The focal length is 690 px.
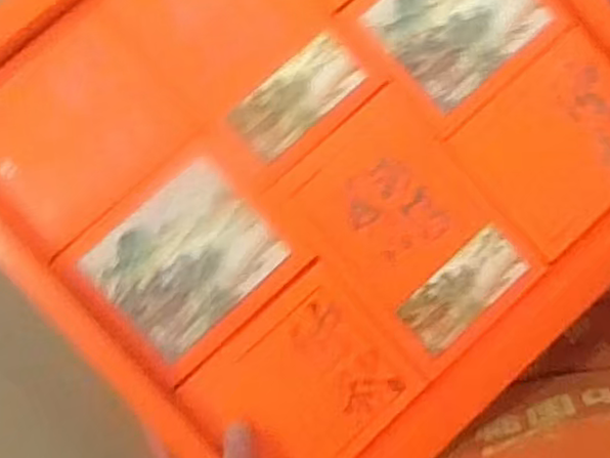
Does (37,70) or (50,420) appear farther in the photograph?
(50,420)

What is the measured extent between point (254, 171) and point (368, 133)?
0.262 ft

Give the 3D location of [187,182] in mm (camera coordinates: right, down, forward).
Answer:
(-75, -32, 456)

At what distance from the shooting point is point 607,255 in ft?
1.575

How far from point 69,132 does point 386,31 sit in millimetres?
215

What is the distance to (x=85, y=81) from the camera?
43.8 centimetres

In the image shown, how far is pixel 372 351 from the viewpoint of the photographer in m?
0.479

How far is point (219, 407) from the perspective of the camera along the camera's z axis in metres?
0.473

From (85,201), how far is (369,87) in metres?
0.197

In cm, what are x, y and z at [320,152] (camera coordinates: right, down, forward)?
(1.1, -5.3, 45.7)

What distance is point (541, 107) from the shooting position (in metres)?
0.465

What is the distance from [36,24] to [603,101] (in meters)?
0.380

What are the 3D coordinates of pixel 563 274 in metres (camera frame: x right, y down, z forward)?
(0.179, 0.028, 0.481)

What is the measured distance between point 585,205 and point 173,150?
0.284m

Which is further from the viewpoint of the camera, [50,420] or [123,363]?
[50,420]

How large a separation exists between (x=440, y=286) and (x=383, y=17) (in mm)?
185

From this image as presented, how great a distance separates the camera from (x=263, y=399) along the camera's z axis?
0.476 meters

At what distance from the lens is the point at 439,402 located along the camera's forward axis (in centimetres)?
48.9

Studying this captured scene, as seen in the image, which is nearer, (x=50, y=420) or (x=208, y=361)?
(x=208, y=361)

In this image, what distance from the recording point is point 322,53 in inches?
17.67

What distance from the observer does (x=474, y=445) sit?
0.480m
